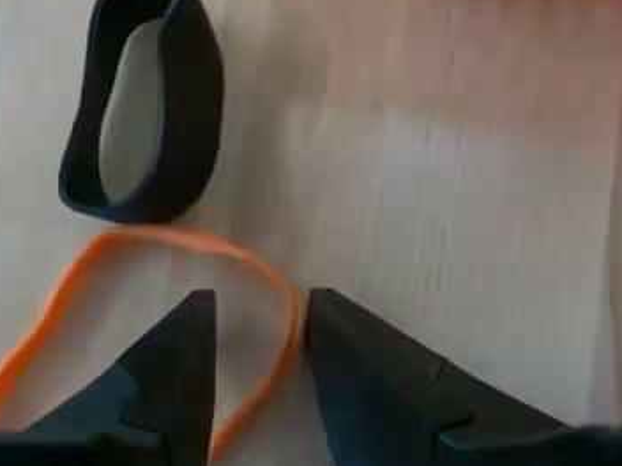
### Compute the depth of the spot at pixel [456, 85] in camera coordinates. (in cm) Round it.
12 cm.

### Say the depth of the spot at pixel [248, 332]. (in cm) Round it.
Looks like 11 cm.

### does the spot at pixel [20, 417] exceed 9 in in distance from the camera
no

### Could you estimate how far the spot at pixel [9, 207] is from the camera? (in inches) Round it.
It's roughly 5 in from the lens.

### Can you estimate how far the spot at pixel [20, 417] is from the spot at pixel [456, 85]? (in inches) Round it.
4 in

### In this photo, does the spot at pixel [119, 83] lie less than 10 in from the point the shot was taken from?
yes

